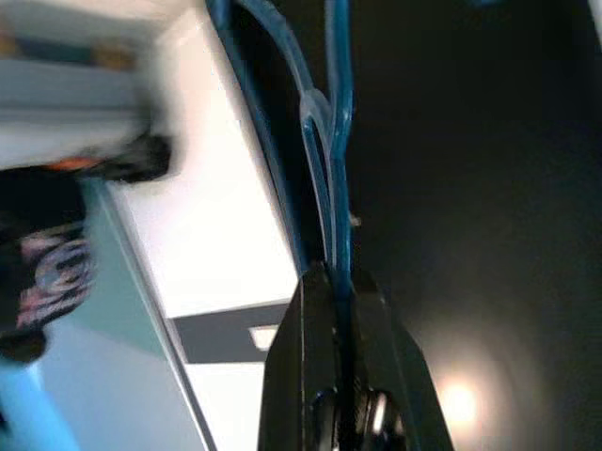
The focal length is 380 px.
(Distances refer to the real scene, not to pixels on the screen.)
The estimated distance from the spot at pixel x=126, y=145 to the spot at pixel x=331, y=379 is 94.2 cm.
From the lens, the spot at pixel x=108, y=107 is about 85.3 cm away.
The scene depth at the spot at pixel x=342, y=377 is 7.2 cm.
